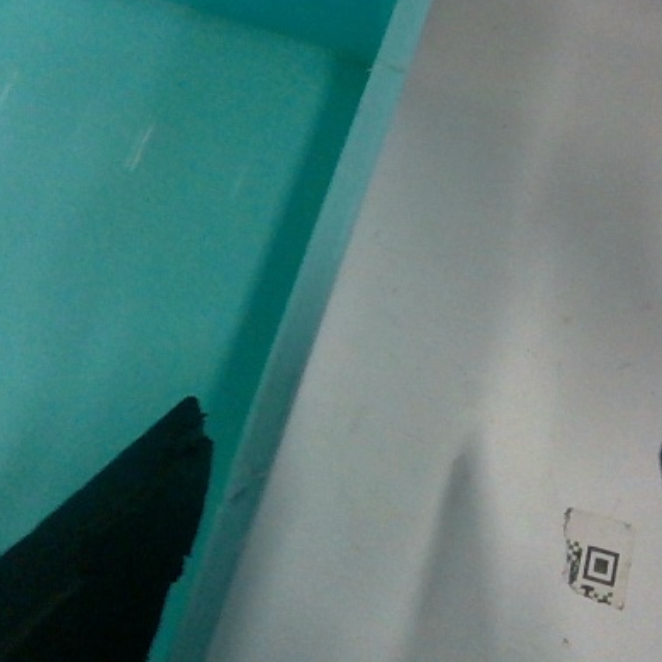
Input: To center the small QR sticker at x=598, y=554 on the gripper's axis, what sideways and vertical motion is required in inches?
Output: right by 1.8, then down by 2.7
